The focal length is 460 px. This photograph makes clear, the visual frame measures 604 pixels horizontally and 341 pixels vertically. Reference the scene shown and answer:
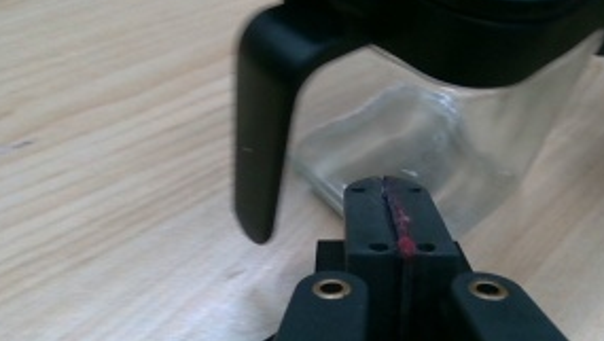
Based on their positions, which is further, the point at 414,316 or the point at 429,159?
the point at 429,159

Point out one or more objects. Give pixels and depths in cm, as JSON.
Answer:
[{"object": "jar", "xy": [439, 145], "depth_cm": 17.9}, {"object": "black latch", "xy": [261, 117], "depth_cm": 10.6}]

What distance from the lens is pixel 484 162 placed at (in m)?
0.173

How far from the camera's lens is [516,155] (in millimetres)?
172

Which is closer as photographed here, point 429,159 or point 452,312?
point 452,312

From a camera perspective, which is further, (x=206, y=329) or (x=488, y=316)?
(x=206, y=329)

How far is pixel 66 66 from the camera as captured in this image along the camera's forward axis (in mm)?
207

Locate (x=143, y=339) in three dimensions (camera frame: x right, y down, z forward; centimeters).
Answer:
(-4.2, 4.5, 12.4)

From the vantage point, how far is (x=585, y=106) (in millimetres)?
200

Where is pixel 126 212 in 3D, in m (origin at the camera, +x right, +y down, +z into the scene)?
(-0.057, 0.014, 0.154)

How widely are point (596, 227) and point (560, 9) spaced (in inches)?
3.70

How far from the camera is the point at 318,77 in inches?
8.21

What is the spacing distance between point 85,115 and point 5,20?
0.289 feet

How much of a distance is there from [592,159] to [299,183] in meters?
0.118

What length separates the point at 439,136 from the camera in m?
0.182

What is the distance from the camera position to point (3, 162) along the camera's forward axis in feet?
0.551

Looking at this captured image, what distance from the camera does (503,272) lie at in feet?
0.459

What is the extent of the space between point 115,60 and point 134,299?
122 millimetres
